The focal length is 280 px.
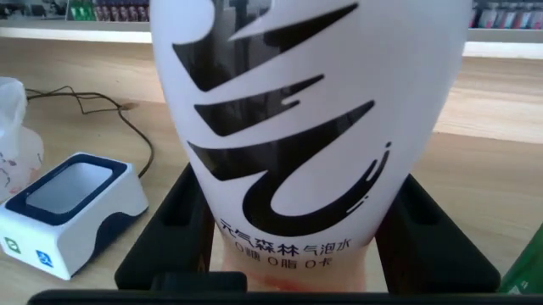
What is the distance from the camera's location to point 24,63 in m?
0.69

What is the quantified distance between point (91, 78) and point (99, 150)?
11.62 inches

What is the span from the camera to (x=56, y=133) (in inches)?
20.17

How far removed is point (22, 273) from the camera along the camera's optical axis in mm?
258

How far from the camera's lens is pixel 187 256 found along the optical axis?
71 millimetres

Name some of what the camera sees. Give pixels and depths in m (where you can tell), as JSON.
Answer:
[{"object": "scanner", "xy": [63, 211], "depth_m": 0.244}, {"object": "white-labelled bottle", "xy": [306, 127]}]

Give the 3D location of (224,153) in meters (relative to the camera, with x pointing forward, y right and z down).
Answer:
(0.064, -0.011, 0.000)

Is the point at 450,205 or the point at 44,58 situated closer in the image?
the point at 450,205

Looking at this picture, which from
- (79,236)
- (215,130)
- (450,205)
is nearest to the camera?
(215,130)

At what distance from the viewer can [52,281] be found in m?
0.25

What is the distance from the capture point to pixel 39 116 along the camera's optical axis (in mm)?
574

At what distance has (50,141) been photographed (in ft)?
1.60

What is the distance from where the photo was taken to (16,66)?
70.8cm

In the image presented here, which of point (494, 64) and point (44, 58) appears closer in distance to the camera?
point (494, 64)

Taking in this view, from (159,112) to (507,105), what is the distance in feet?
1.96

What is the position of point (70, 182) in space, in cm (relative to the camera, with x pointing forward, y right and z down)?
(27.2, -19.8, 2.9)

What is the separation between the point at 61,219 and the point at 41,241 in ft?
0.07

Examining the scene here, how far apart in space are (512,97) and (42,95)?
0.95m
